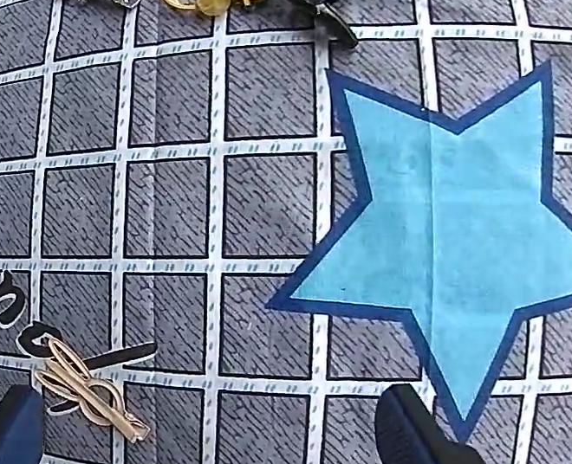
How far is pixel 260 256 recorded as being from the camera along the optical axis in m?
0.196

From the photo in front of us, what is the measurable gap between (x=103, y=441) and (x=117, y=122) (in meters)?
0.133

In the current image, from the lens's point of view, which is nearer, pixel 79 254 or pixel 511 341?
pixel 511 341

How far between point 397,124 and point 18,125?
16.2 centimetres

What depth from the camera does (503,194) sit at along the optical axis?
0.183 m

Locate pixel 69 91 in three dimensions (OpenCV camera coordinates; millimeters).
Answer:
(-92, -62, 212)

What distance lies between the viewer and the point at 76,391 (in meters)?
0.201

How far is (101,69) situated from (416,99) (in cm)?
12.8

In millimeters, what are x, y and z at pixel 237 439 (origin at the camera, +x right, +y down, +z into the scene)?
(-17, 78, 191)

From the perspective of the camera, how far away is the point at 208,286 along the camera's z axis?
198 millimetres

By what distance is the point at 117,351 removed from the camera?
0.201 metres

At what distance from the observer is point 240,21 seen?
20.2cm

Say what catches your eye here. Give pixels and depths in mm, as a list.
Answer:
- gold hair clip [94, 393]: 200 mm

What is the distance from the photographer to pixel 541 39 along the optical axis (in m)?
0.183

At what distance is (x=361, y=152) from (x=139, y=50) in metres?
0.100

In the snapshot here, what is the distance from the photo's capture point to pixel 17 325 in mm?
210

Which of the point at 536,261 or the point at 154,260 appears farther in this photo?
the point at 154,260
